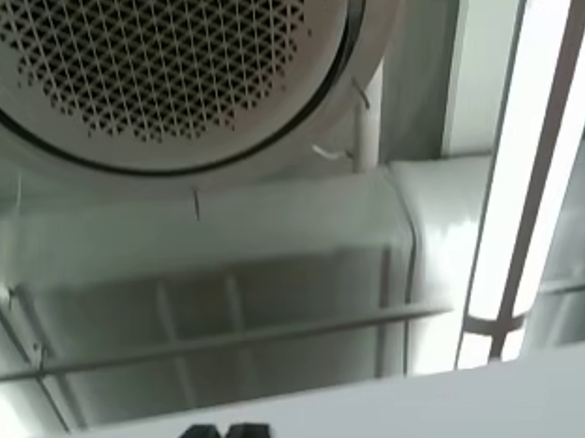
please estimate depth for the spot at (x=79, y=203)
Round it.
2.4 m.
Based on this photo, what's the distance between the spot at (x=109, y=416) and the spot at (x=486, y=143)? Round it.
1.7 m.
Need to know if the spot at (x=109, y=416) is further from the camera than the spot at (x=192, y=274). (yes/no)
Yes.
Pick the nearer of the spot at (x=510, y=171) and the spot at (x=584, y=296).
The spot at (x=510, y=171).
Tell me the distance from the camera to the spot at (x=486, y=143). Round it.
2.4 m.
How far apart, point to point, are the spot at (x=584, y=296) and the spot at (x=21, y=296)? Round it.
1.8 m.
Along the viewing direction, how far away is the spot at (x=21, y=296)? Round it.
2.2 m.
Based on this photo, what's the distance between the spot at (x=192, y=274) and the spot at (x=79, y=203)? Round it.
0.5 m.
